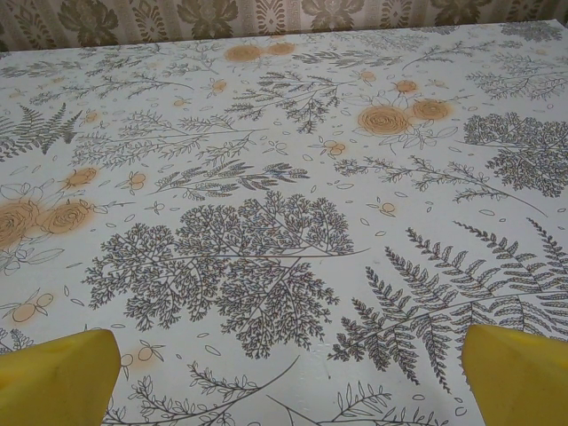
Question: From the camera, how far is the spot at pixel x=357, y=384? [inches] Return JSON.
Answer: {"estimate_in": 6.0}

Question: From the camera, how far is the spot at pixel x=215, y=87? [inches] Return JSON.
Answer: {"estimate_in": 12.8}

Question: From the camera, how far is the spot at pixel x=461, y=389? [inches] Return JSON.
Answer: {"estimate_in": 5.8}

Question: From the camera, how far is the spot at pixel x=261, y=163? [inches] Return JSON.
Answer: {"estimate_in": 9.9}

